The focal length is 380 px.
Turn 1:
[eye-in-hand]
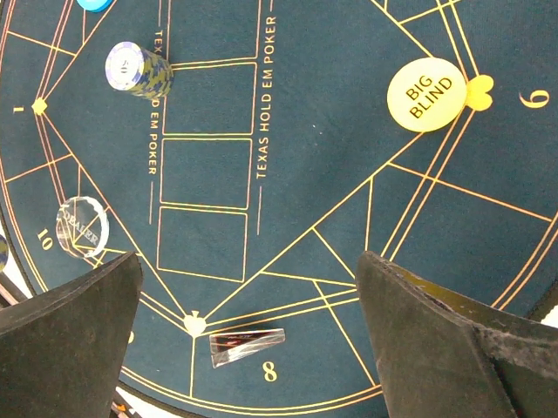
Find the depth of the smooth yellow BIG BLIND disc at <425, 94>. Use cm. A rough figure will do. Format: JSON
{"answer_cm": 27}
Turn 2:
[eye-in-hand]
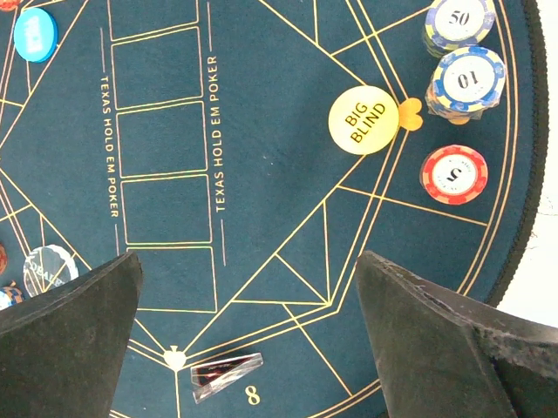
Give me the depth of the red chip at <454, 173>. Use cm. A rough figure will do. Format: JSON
{"answer_cm": 26}
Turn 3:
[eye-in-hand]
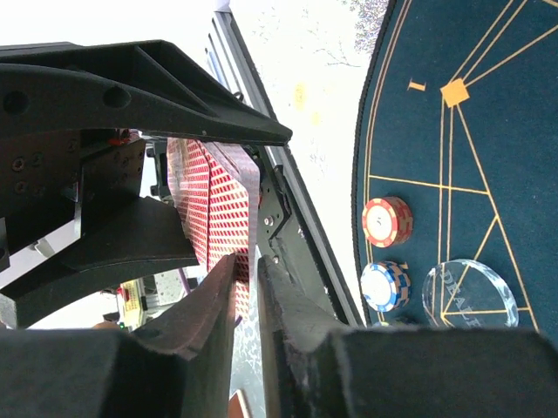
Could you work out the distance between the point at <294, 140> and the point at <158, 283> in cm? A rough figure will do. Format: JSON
{"answer_cm": 204}
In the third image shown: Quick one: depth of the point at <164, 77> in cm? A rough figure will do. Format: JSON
{"answer_cm": 16}
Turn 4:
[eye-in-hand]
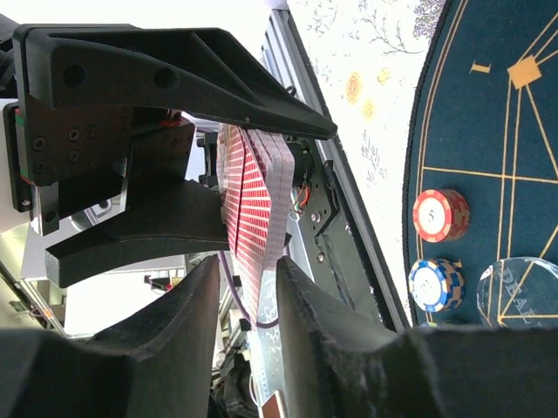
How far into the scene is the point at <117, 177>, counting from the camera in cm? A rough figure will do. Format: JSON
{"answer_cm": 19}
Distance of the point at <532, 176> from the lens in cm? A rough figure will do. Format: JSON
{"answer_cm": 24}
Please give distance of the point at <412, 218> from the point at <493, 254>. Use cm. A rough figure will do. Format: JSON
{"answer_cm": 8}
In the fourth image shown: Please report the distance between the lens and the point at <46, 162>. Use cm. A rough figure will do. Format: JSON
{"answer_cm": 14}
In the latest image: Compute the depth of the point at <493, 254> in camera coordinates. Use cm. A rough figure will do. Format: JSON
{"answer_cm": 27}
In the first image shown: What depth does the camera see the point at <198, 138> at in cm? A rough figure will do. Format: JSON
{"answer_cm": 33}
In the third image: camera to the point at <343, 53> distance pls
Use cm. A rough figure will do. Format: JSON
{"answer_cm": 36}
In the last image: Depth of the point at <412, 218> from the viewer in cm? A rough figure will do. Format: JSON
{"answer_cm": 34}
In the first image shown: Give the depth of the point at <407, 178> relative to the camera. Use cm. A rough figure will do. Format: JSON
{"answer_cm": 28}
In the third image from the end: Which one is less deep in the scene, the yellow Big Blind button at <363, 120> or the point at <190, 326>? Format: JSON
{"answer": "yellow Big Blind button at <363, 120>"}
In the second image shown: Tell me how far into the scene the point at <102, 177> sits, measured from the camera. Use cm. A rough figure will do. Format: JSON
{"answer_cm": 35}
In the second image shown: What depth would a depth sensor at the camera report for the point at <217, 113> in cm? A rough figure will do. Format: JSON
{"answer_cm": 32}
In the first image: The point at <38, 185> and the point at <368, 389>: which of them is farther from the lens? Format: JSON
{"answer": "point at <38, 185>"}
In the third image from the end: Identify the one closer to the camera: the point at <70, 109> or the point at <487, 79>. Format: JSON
{"answer": "point at <487, 79>"}
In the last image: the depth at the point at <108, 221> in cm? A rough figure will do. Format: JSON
{"answer_cm": 18}
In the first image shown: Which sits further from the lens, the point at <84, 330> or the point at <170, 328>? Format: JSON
{"answer": "point at <170, 328>"}
